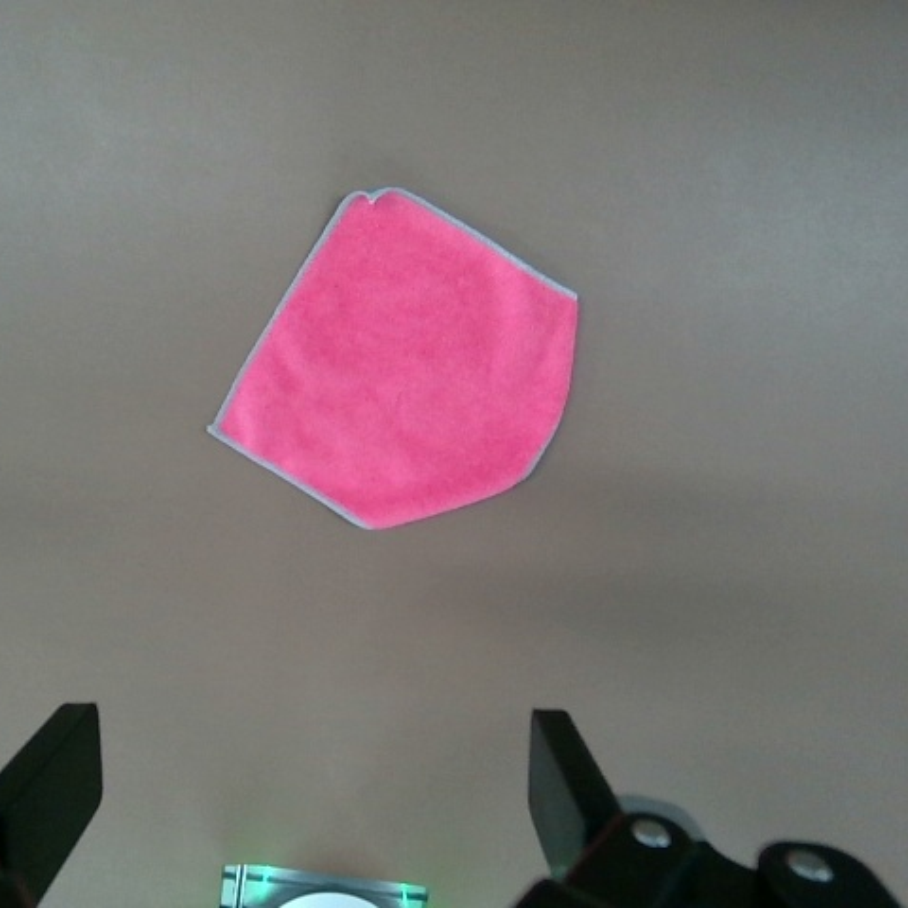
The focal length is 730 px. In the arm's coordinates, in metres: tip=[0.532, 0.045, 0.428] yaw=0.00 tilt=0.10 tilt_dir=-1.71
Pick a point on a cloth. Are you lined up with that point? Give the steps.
Cloth: pixel (405, 379)
Spot straight below the gripper: (358, 416)
Error right in the image ≈ 0.037 m
Error up in the image ≈ 0.030 m
Image right, in the arm's axes = (cos(yaw), sin(yaw)) = (cos(0.00), sin(0.00)) = (1.000, 0.000)
Image up, in the arm's axes = (-sin(yaw), cos(yaw)) = (0.000, 1.000)
Move = error right * image right + error up * image up = 0.037 * (1.000, 0.000) + 0.030 * (0.000, 1.000) = (0.037, 0.030) m
Target = tip + move = (0.532, 0.045) + (0.037, 0.030) = (0.569, 0.075) m
Distance to move = sqrt(0.037^2 + 0.030^2) = 0.048 m
Lined up (within 0.02 m)? 0.048 >= 0.02, so no
